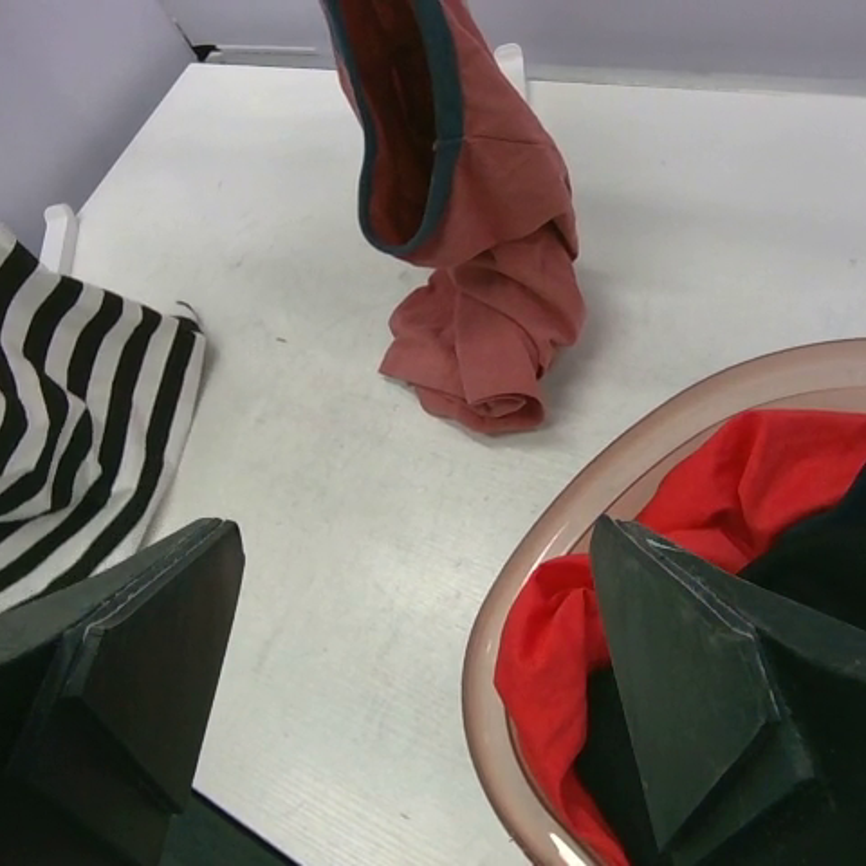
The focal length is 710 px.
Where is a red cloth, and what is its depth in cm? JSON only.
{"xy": [464, 193], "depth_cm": 42.8}
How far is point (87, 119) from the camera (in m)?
0.87
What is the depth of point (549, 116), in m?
0.68
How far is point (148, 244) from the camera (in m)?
0.79
